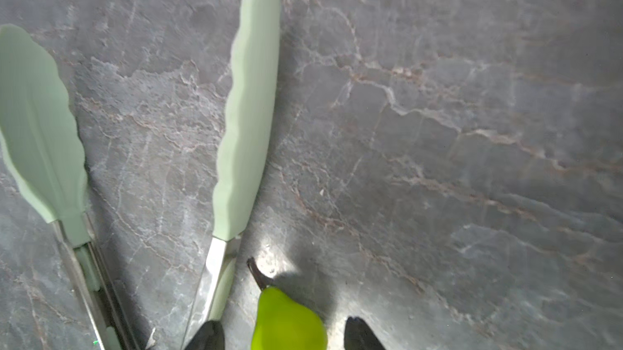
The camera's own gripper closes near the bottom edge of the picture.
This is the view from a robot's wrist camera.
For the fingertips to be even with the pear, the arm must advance 0.5 cm.
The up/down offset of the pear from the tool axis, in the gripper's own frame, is 0.8 cm down.
